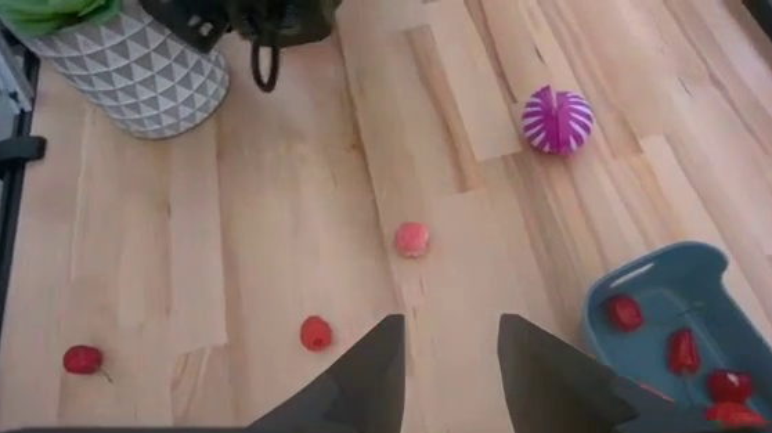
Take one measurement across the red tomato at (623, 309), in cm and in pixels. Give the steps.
Physical size ~ 2.6 cm
Edge pixels: (616, 295), (633, 330)
Size in the image = sqrt((633 - 616)**2 + (330 - 295)**2) = 39 px
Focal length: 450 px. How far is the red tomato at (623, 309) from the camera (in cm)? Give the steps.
Distance from the camera = focal length * physical size / size in the image = 450 * 2.6 / 39 = 30.0 cm
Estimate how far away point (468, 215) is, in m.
0.38
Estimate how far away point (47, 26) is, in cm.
31.7
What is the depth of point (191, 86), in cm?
40.1
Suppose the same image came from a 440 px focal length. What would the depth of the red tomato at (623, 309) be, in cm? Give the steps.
Distance from the camera = focal length * physical size / size in the image = 440 * 2.6 / 39 = 29.3 cm
